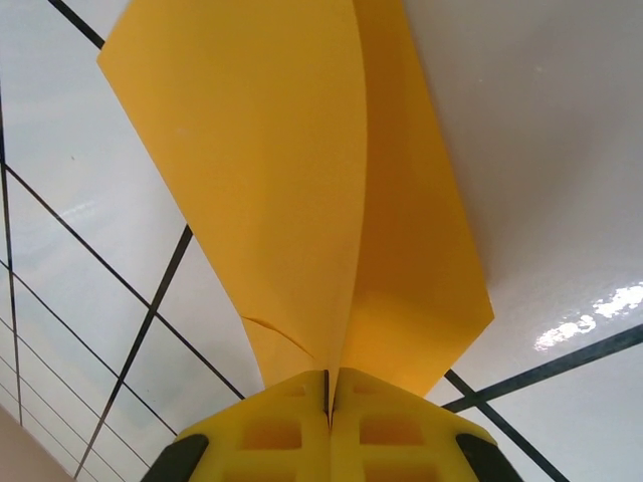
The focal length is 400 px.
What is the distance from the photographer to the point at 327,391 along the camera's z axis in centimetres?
7.7

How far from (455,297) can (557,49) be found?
2.16 inches

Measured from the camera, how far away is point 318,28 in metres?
0.08

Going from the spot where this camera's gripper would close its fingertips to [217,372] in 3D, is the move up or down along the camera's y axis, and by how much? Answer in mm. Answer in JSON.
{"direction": "down", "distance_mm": 23}

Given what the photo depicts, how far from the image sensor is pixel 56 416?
394 mm

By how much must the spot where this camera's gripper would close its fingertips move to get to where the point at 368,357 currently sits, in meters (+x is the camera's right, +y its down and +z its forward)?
(0.012, -0.001, 0.024)

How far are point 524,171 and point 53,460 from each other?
27.15 inches

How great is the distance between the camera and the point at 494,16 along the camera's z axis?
0.224ft

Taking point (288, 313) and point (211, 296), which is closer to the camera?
point (288, 313)

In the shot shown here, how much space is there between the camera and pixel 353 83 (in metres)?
0.08

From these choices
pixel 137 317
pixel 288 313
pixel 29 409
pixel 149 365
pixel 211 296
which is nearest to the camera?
pixel 288 313

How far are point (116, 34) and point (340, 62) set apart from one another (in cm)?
7.2

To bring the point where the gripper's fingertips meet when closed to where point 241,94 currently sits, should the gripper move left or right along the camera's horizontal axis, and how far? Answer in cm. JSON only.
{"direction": "left", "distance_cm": 2.2}

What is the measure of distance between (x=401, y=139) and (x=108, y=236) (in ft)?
0.46

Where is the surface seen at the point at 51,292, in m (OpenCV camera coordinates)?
(-0.161, 0.028, 0.235)

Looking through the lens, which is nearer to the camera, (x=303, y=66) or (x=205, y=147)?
(x=303, y=66)

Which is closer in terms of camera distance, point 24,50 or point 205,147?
point 205,147

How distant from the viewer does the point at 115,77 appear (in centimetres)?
11.9

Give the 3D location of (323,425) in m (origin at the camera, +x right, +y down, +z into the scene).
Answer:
(0.000, 0.030, 0.065)

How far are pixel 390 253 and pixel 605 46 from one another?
0.06 meters

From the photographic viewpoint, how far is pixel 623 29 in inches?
2.41

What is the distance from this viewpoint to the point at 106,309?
0.21 metres

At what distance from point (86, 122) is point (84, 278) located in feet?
0.32

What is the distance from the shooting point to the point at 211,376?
7.29 inches

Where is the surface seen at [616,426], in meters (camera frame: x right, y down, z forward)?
(0.071, 0.043, 0.094)

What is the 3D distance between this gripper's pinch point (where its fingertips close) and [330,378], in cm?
1.1

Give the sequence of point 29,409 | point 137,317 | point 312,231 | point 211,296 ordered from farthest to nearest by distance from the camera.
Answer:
point 29,409 → point 137,317 → point 211,296 → point 312,231
